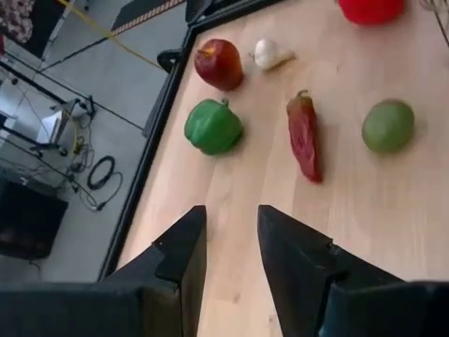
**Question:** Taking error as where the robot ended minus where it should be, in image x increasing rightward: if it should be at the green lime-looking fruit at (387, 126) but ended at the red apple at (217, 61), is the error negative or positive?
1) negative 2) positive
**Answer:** 1

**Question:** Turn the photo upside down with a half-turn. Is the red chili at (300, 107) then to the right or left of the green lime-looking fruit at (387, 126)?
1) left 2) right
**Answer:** 2

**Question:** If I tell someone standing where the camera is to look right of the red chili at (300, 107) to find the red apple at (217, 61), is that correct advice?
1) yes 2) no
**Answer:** 2

